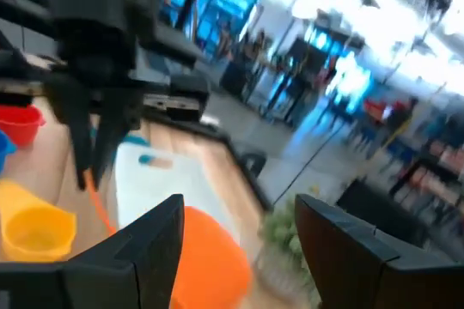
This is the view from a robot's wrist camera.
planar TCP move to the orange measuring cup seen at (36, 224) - left by 21.6 centimeters, then down by 12.6 centimeters
